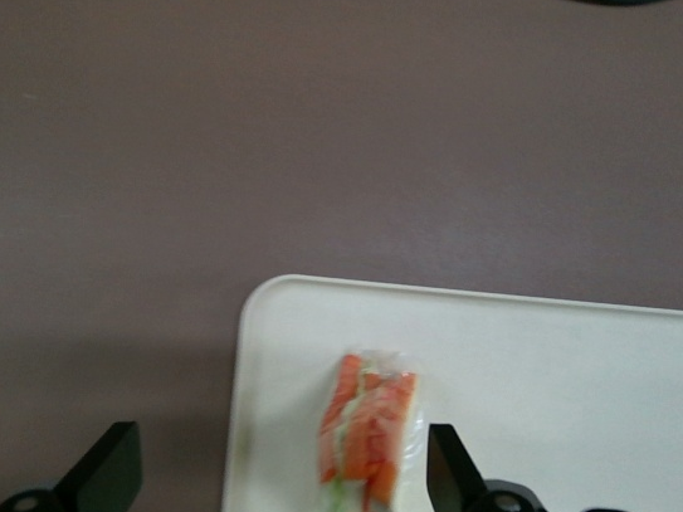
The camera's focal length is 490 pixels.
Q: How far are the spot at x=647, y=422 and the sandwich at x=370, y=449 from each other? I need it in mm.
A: Approximately 217 mm.
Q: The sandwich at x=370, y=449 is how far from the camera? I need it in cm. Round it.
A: Approximately 25 cm.
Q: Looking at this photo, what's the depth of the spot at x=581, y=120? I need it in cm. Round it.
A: 36 cm.
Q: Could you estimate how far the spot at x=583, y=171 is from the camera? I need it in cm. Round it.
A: It's roughly 35 cm from the lens.
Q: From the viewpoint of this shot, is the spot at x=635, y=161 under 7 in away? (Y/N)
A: N.
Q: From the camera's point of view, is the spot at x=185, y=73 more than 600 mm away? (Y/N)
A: N.
